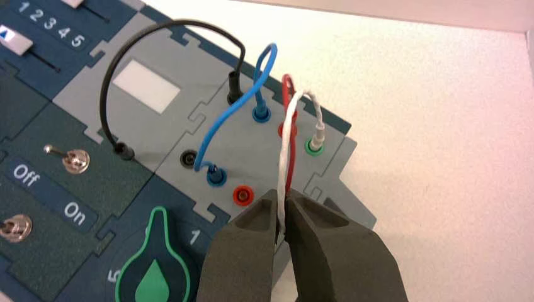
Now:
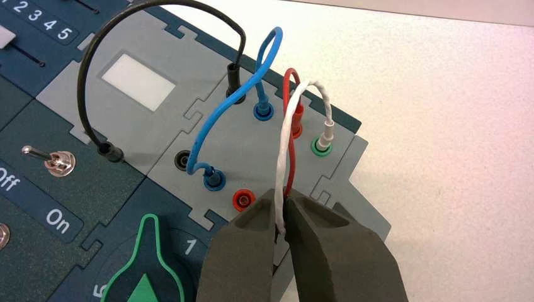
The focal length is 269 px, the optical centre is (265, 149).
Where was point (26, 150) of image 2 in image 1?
[47, 149]
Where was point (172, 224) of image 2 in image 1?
[178, 216]
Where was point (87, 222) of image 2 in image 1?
[101, 214]
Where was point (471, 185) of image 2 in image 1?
[457, 182]
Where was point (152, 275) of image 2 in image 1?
[161, 262]
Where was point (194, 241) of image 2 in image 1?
[198, 232]
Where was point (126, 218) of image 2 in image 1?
[136, 211]
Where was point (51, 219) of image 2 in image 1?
[69, 212]
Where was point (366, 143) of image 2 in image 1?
[356, 143]
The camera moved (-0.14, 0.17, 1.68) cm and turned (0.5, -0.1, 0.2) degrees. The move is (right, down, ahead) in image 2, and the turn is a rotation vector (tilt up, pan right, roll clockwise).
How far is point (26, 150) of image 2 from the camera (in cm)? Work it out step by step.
Same point in image 1: (47, 149)
Lens distortion: small
Corrected for the turn = (47, 149) rotated by (-0.5, 0.1, -0.2) degrees = (48, 152)
Disparity in x = 48 − 26 = 22 px
Pixels from centre = 48 − 265 = -217 px
Depth = (focal length × move right − pixels from centre × move ahead) / disparity = (269 × (-0.14) − (-217) × 1.68) / 22 = (-37.66 − (-364.56)) / 22 = 326.9 / 22 = 14.9 cm
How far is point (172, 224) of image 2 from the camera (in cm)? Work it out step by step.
Same point in image 1: (178, 216)
Lens distortion: small
Corrected for the turn = (178, 216) rotated by (-0.5, 0.1, -0.2) degrees = (179, 219)
Disparity in x = 179 − 172 = 7 px, too small to triangulate
Estimated depth ≈ 16.3 cm
